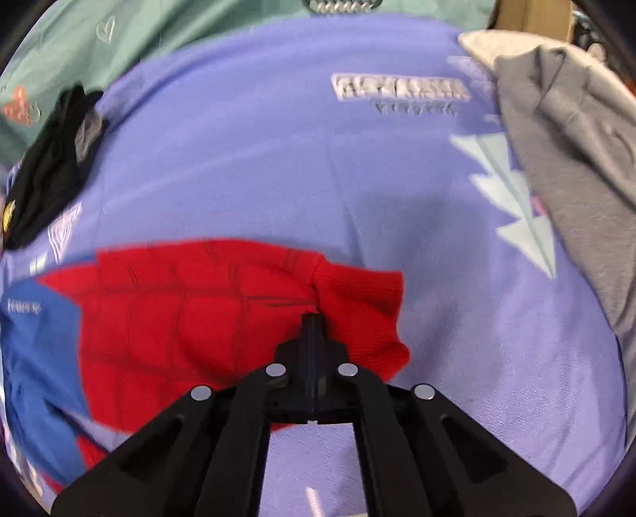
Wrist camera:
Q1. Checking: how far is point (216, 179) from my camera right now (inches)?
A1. It's about 7.3 in away.

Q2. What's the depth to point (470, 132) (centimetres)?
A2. Somewhere near 20.2 cm.

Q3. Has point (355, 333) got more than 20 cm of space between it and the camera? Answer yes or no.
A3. no

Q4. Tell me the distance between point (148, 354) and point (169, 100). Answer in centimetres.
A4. Close to 30.0 cm.

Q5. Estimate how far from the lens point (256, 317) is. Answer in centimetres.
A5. Point (256, 317) sits about 12.9 cm away.

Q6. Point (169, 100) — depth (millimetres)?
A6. Roughly 227 mm from the viewpoint.

